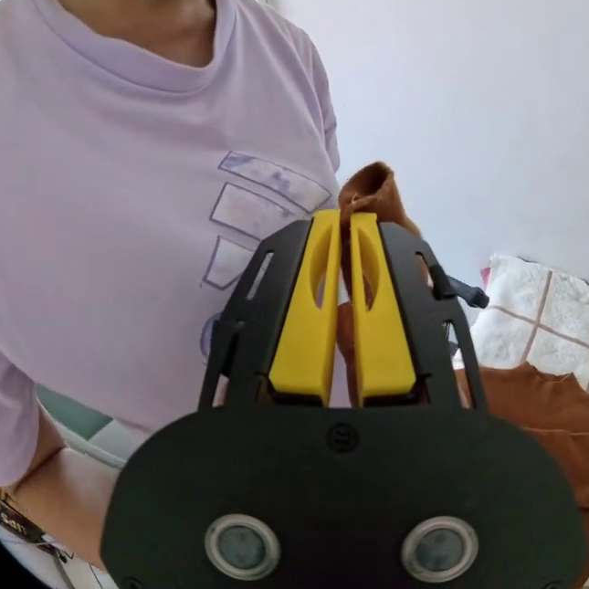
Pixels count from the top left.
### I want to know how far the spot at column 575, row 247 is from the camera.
0.449 metres

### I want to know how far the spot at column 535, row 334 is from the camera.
0.533 metres

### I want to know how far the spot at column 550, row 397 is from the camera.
0.416 metres

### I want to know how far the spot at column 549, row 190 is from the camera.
0.431 metres

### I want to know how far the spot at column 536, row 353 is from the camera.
0.504 metres

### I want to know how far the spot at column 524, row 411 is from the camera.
0.437 metres

